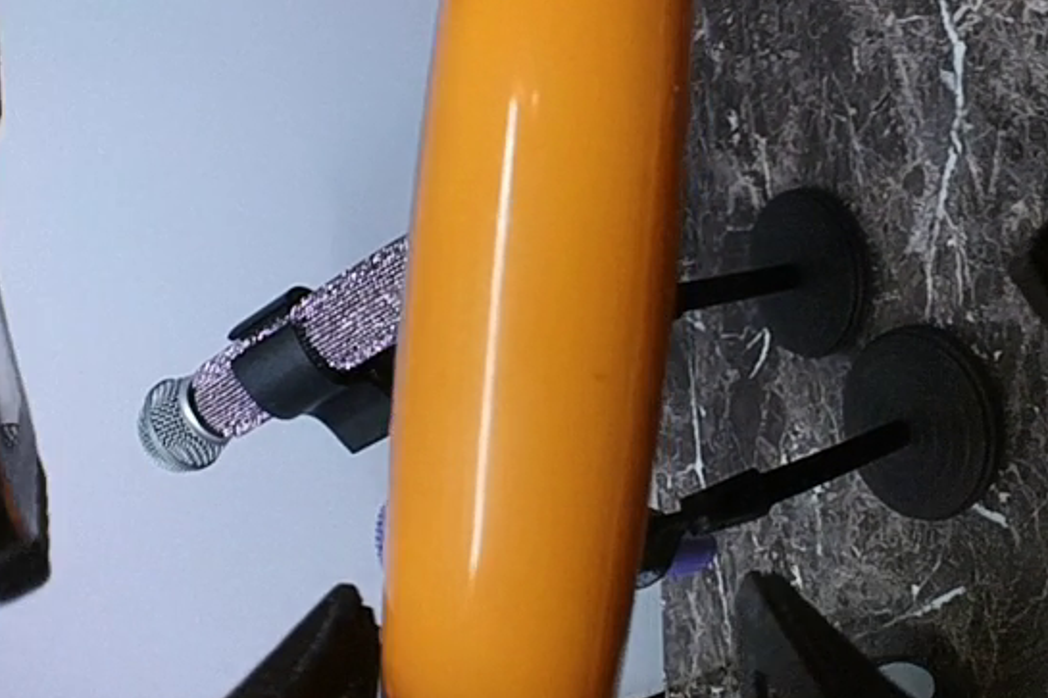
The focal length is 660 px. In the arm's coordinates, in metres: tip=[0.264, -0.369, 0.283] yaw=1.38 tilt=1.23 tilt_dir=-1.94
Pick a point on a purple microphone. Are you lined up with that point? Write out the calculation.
Purple microphone: pixel (310, 356)
Where the gripper would land if lowered vertically: right of the image
Error right in the image ≈ -0.199 m
Error up in the image ≈ -0.025 m
Image right, in the arm's axes = (cos(yaw), sin(yaw)) = (cos(1.38), sin(1.38)) = (0.190, 0.982)
Image up, in the arm's axes = (-sin(yaw), cos(yaw)) = (-0.982, 0.190)
Move = error right × image right + error up × image up = -0.199 × (0.190, 0.982) + (-0.025) × (-0.982, 0.190) = (-0.013, -0.200) m
Target = tip + move = (0.264, -0.369) + (-0.013, -0.200) = (0.251, -0.569) m
Distance to move = √((-0.013)² + (-0.200)²) = 0.200 m
Lined up (within 0.02 m)? 0.200 ≥ 0.02, so no
